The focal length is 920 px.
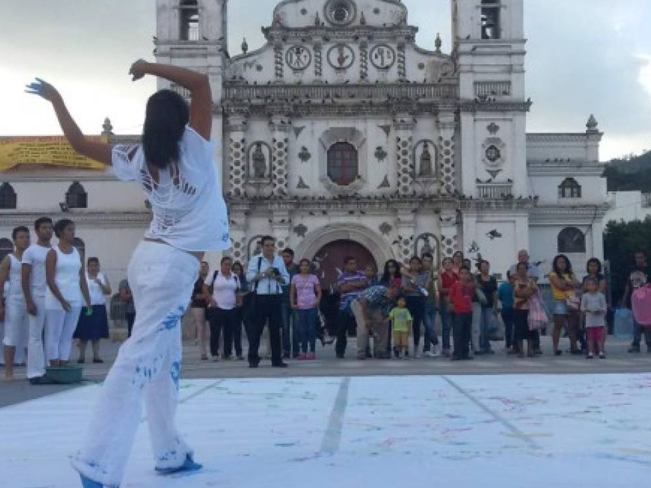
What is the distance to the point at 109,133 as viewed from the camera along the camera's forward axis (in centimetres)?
3343

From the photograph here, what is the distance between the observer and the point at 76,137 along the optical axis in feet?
12.3

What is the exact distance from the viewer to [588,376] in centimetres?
767

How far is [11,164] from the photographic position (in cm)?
3320

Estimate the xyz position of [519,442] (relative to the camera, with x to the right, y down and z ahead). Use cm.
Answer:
(87, 89, 410)

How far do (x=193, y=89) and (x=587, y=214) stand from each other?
29.7 metres

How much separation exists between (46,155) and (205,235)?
31.1 meters

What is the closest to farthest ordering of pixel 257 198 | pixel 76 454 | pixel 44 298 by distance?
pixel 76 454
pixel 44 298
pixel 257 198

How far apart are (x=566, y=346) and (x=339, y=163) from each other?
50.6 ft

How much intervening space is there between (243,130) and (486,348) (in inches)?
694

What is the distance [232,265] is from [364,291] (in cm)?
194

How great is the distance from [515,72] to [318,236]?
8222 mm

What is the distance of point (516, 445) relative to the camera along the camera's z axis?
402 cm

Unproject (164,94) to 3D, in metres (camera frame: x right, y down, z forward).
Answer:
(-0.64, -0.59, 3.63)

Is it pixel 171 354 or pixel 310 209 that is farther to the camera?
pixel 310 209

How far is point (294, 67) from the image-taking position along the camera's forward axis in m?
30.2

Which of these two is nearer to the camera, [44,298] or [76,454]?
[76,454]

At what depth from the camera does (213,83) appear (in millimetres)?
29442

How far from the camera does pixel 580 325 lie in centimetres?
1333

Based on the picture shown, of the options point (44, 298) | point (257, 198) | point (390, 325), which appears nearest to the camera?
point (44, 298)

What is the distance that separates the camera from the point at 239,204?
29.3m

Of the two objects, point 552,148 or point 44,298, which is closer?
point 44,298

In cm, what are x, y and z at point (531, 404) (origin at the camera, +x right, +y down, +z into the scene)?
(125, 98, 554)
